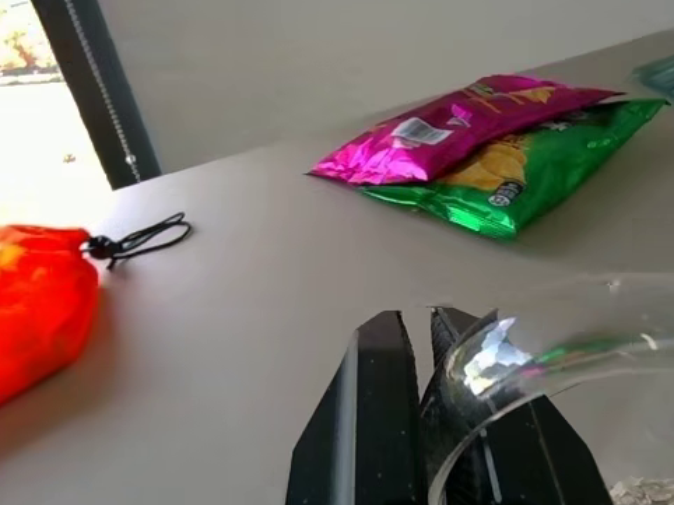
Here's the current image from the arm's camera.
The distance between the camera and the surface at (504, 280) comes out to 0.294 meters.
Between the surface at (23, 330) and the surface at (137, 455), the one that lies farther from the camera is the surface at (23, 330).
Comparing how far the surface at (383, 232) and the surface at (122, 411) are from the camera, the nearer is the surface at (122, 411).
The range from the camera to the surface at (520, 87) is 0.470 meters.
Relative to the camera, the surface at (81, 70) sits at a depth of 0.634 meters.
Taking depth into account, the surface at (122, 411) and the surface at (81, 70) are 0.501 meters apart.
